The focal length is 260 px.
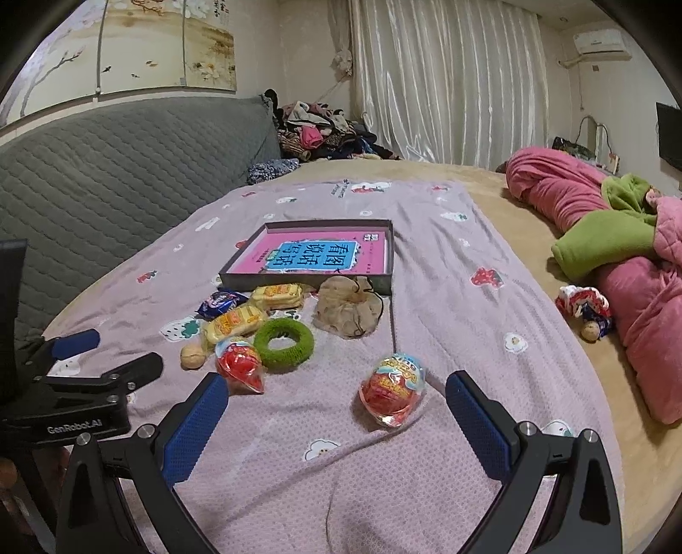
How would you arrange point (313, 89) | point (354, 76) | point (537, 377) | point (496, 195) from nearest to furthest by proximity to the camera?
point (537, 377) → point (496, 195) → point (354, 76) → point (313, 89)

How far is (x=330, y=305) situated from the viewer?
332 millimetres

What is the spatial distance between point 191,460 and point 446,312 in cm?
33.6

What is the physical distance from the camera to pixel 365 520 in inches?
5.95

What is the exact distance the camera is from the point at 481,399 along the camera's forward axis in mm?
81

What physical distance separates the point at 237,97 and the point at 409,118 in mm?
1591

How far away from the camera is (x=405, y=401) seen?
210 mm

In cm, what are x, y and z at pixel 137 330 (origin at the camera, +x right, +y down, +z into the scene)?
(-34.4, 5.5, 34.9)

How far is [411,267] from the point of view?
1.449ft

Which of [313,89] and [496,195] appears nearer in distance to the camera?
[496,195]

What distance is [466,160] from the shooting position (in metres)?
2.225

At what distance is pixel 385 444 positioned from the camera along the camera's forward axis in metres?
0.206

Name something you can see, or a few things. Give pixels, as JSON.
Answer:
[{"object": "small doll", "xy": [586, 307]}]

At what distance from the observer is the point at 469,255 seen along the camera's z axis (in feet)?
1.500

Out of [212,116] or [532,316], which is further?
[212,116]

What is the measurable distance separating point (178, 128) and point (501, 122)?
2877mm

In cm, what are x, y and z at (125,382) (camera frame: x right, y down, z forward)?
(-12.6, 5.0, 11.0)

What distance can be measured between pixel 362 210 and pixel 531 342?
53.3 cm
